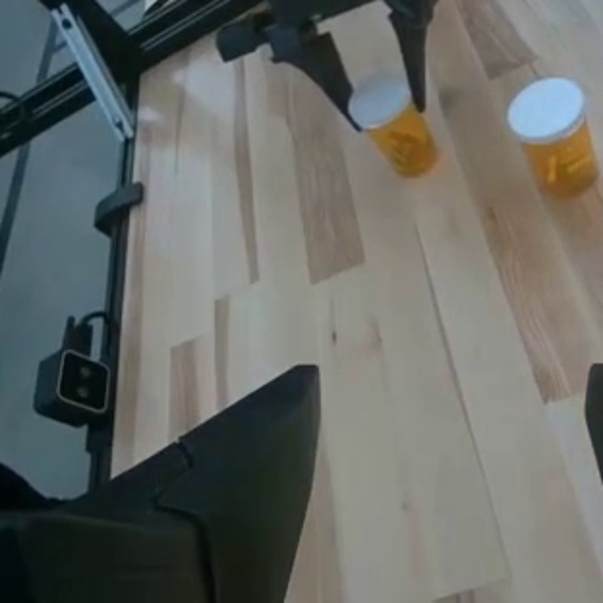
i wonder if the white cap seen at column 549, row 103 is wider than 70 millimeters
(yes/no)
no
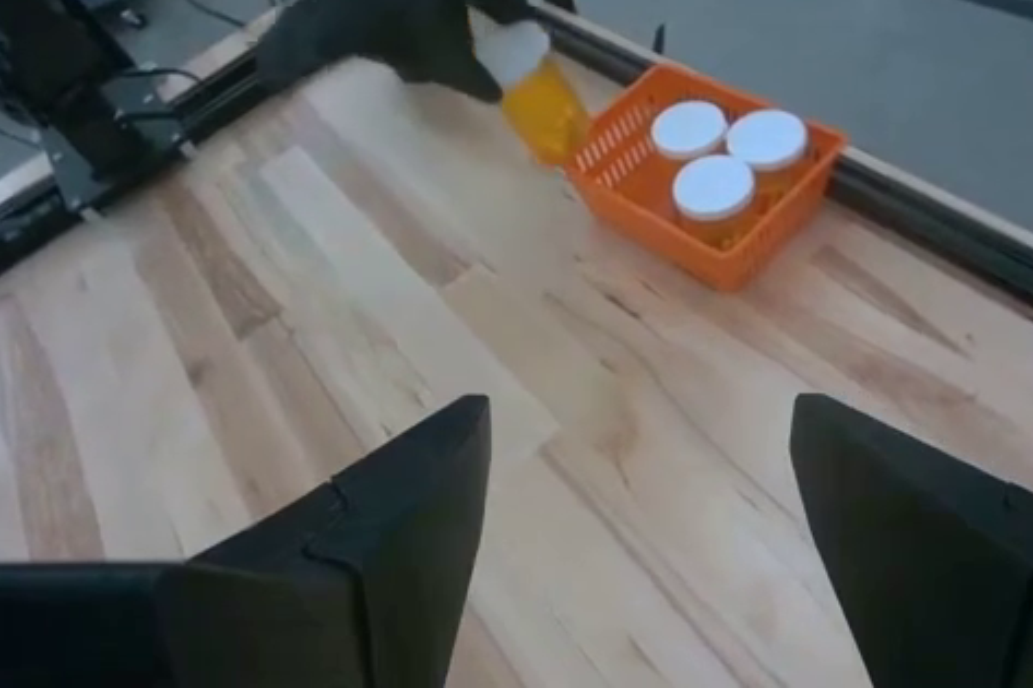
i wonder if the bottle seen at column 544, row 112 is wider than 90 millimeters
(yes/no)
no
